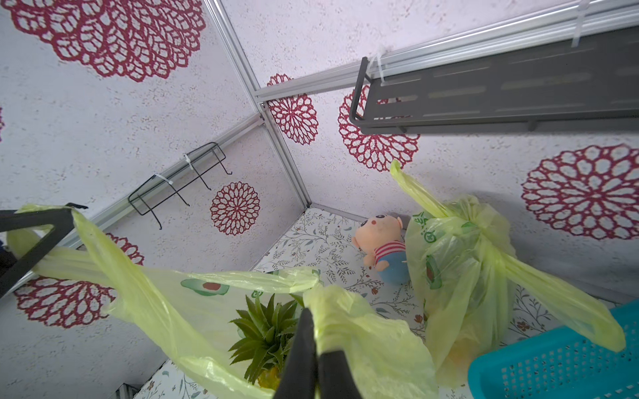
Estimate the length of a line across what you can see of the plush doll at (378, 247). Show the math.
Physical span ≈ 14.6 cm
Opposite edges: (375, 216), (383, 280)
Span in pixels = √((383 - 375)² + (280 - 216)²) = 64 px
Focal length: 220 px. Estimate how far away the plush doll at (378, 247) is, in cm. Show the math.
Distance from the camera = focal length × physical span / span in pixels = 220 × 14.6 / 64 = 50.2 cm
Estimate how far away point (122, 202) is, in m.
0.518
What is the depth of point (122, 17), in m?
0.490
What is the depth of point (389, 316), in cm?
48.4
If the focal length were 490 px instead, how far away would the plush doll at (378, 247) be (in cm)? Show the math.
Distance from the camera = focal length × physical span / span in pixels = 490 × 14.6 / 64 = 111.8 cm
